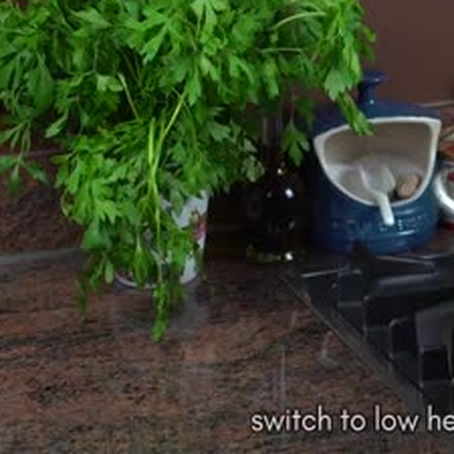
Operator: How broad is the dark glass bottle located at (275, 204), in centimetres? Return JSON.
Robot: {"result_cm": 6.9}
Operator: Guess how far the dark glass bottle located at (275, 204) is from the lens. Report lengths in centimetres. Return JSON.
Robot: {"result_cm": 244.8}
